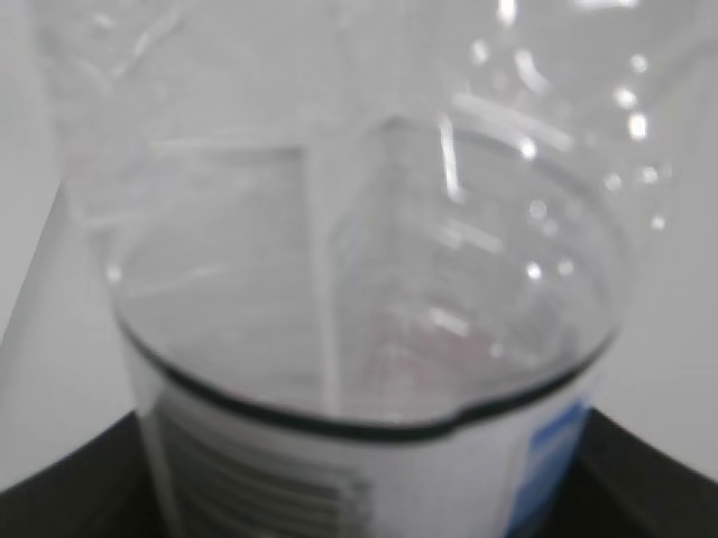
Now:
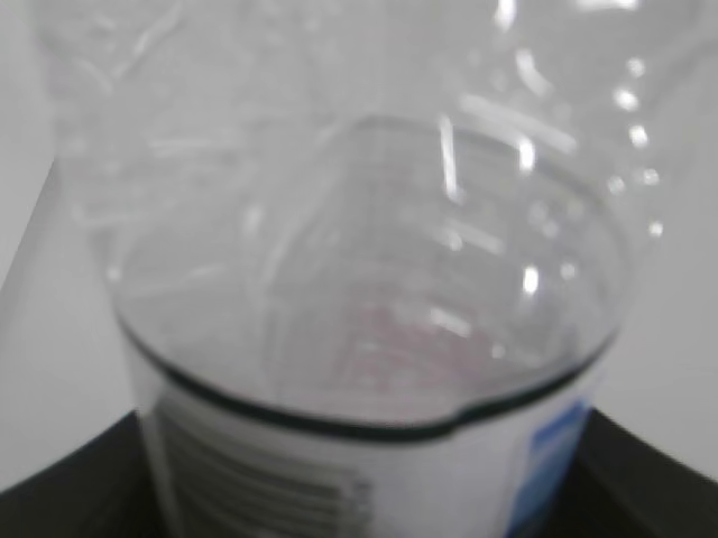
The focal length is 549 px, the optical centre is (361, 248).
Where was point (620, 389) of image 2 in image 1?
[635, 382]
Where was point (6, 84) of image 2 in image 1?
[15, 95]
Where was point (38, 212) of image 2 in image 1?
[51, 220]
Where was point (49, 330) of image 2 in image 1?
[65, 336]
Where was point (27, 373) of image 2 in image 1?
[44, 380]
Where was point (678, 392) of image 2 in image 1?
[693, 384]
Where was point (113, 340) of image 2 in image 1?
[128, 344]
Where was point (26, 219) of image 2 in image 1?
[39, 227]
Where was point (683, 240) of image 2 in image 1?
[695, 230]
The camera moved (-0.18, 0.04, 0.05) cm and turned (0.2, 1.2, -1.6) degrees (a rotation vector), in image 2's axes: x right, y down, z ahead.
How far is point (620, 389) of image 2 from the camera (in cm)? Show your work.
In image 1: (635, 382)
Lens distortion: small
Without the rotation = (635, 382) rotated by (-0.2, -1.2, 1.6) degrees = (617, 390)
Shift in x = 617 − 620 = -3 px, too small to triangulate
Depth by eye ≈ 32.8 cm
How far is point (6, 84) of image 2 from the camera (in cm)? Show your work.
In image 1: (15, 95)
Lens distortion: small
Without the rotation = (15, 95) rotated by (-0.2, -1.2, 1.6) degrees = (4, 85)
Shift in x = 4 − 6 = -2 px, too small to triangulate
Depth by eye ≈ 39.1 cm
